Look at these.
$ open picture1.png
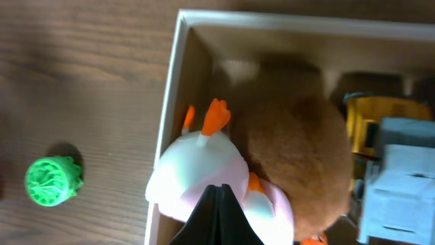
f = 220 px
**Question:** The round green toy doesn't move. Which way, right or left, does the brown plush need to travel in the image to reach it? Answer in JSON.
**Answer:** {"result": "left"}

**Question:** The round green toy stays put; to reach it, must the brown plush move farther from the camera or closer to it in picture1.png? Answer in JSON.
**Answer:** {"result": "farther"}

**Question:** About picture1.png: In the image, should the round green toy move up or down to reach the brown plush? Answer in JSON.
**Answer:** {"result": "up"}

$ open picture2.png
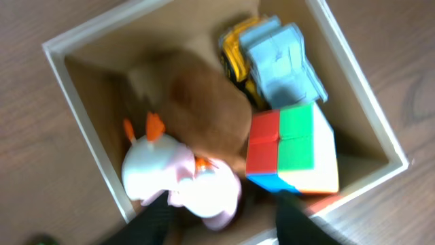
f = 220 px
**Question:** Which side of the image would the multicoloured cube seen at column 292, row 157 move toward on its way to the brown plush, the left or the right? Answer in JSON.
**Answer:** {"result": "left"}

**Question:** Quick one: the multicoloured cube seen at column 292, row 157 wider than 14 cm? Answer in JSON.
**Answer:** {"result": false}

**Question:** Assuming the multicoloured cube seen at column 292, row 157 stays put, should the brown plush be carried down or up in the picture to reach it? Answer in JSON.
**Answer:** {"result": "down"}

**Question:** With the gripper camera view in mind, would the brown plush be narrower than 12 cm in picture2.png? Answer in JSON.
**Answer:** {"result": true}

